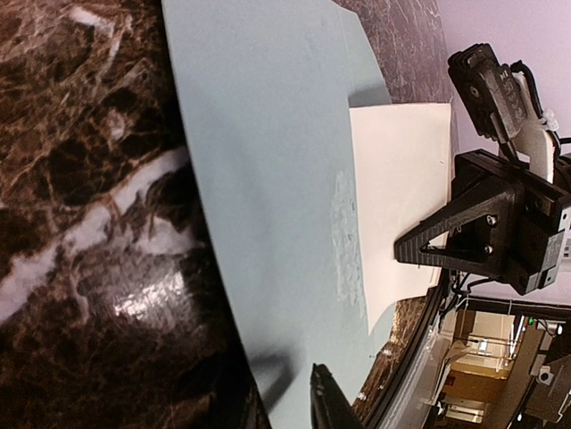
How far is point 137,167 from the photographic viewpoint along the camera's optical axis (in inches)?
2.46

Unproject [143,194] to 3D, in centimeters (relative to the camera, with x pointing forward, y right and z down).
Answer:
(6.4, -3.0, -0.5)

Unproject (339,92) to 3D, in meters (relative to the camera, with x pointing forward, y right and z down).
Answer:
(0.128, 0.027, -0.055)

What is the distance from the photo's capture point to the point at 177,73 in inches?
2.54

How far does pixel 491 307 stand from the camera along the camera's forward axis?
0.655 m

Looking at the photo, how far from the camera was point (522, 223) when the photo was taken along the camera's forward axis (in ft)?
0.476

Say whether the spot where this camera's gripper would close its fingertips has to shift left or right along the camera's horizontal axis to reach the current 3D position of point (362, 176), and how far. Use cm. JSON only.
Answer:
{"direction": "right", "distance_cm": 3.9}

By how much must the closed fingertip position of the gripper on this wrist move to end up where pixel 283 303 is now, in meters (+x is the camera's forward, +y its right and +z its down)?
(0.009, -0.001, -0.024)

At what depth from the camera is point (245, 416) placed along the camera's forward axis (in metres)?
0.064

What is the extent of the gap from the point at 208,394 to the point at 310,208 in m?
0.073

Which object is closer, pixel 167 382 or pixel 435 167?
pixel 167 382

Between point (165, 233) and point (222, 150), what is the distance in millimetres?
26

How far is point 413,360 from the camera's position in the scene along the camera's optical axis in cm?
30.8

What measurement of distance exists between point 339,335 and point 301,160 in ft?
0.281

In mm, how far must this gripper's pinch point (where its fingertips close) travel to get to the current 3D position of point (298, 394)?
29

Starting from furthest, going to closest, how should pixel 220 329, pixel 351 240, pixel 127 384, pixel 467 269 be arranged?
pixel 467 269 > pixel 351 240 > pixel 220 329 > pixel 127 384

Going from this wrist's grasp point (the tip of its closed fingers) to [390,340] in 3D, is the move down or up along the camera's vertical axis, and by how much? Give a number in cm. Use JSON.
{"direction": "down", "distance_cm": 4.5}

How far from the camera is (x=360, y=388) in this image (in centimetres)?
18.0

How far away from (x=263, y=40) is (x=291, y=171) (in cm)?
4.4

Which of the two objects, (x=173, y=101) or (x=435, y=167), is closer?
(x=173, y=101)

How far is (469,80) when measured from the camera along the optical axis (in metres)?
0.134

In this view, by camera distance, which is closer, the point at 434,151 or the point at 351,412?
the point at 351,412

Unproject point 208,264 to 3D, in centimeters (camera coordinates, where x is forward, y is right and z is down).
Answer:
(8.0, -1.9, 1.3)

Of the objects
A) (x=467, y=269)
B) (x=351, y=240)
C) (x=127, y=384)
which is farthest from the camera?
(x=467, y=269)

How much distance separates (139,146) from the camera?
0.062 m

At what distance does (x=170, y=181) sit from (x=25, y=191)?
3.4 centimetres

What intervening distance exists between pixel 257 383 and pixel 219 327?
0.084 ft
